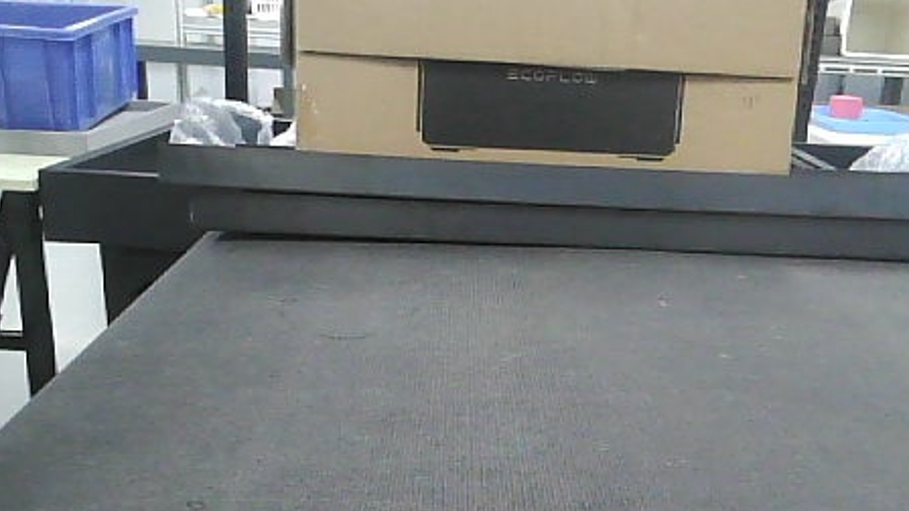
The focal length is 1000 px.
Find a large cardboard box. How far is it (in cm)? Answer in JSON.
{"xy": [463, 33], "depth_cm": 87.3}
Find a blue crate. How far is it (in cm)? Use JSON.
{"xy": [53, 63], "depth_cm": 127.9}
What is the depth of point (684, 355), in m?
0.684
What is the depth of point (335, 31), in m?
0.867
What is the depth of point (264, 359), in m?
0.645
